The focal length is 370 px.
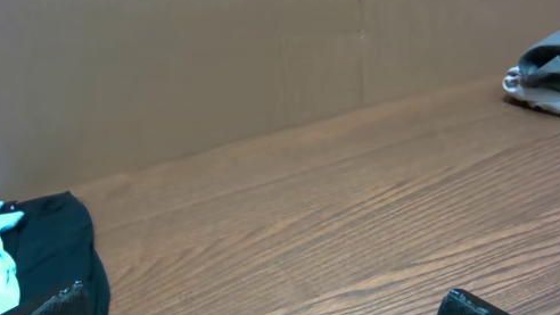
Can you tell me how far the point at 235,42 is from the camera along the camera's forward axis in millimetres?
564

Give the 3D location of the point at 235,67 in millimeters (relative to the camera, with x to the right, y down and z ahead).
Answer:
(-71, -140, 581)

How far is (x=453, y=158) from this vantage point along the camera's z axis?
0.487m

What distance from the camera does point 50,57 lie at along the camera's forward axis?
488mm

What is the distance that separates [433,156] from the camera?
497mm

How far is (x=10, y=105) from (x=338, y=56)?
50.0cm

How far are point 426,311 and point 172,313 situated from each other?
212 millimetres

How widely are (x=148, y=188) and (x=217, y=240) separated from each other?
0.602 ft

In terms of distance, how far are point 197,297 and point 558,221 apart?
34.9 centimetres

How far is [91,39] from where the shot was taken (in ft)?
1.627

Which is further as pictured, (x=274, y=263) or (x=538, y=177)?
(x=538, y=177)

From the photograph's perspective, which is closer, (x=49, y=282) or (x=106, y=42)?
(x=49, y=282)

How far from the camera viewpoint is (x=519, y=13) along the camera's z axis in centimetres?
72.3

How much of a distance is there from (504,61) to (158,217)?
72.6 centimetres

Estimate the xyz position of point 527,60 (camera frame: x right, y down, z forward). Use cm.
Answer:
(37.1, -14.5, 56.9)

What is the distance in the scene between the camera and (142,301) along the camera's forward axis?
33.4cm

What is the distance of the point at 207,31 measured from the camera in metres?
0.544

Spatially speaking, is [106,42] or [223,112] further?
[223,112]

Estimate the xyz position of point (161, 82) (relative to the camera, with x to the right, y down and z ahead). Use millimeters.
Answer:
(-179, -112, 552)

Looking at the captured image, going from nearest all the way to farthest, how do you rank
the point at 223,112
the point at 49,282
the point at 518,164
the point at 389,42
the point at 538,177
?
the point at 49,282, the point at 538,177, the point at 518,164, the point at 223,112, the point at 389,42

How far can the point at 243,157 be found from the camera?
0.579 metres

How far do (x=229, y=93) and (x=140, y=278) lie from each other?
0.328 meters

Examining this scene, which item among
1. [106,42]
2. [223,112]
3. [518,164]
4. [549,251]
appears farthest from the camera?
[223,112]
